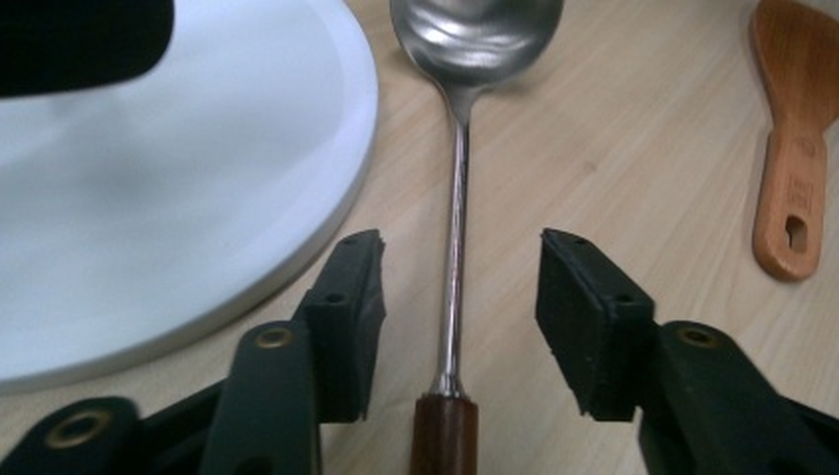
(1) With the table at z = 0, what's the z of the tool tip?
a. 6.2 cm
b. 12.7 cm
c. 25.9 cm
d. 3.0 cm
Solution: d.
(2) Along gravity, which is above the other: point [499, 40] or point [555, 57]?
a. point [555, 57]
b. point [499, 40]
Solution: b.
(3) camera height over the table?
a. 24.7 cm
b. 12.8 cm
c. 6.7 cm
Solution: b.
